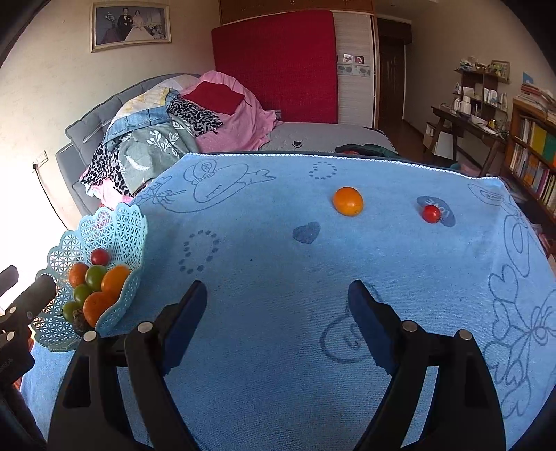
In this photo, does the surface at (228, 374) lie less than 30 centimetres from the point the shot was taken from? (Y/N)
Y.
